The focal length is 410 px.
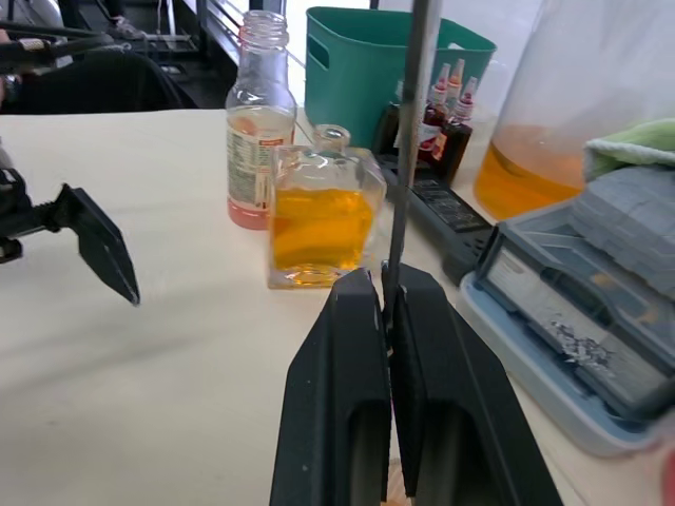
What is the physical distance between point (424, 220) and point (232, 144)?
21.0 cm

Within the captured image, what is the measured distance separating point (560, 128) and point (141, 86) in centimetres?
96.7

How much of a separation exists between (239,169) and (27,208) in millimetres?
191

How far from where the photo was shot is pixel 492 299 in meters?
0.36

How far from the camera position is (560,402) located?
0.963 feet

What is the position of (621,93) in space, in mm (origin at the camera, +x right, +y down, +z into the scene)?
(264, -143, 379)

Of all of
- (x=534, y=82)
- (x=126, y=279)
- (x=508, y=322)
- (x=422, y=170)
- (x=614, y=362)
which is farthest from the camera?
(x=422, y=170)

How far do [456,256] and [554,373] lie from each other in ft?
0.43

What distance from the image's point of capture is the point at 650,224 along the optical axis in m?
0.29

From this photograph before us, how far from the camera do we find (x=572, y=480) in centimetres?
28.2

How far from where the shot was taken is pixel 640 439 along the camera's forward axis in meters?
0.28

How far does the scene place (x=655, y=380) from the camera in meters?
0.26

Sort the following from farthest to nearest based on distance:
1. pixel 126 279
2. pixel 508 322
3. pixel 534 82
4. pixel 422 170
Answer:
pixel 422 170
pixel 534 82
pixel 508 322
pixel 126 279

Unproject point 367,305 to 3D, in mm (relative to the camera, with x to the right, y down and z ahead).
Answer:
(6, 10, 74)

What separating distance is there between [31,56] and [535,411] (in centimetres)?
37.6

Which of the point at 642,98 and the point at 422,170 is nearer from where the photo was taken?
the point at 642,98

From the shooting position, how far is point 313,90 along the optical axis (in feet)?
1.91

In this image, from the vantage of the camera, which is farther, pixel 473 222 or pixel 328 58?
pixel 328 58

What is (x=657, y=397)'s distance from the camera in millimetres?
265

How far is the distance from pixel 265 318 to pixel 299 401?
0.29 metres

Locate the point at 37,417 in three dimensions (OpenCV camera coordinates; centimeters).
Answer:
(-18.6, 10.6, 25.6)

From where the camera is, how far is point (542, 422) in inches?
12.14

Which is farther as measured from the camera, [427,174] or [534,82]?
[427,174]
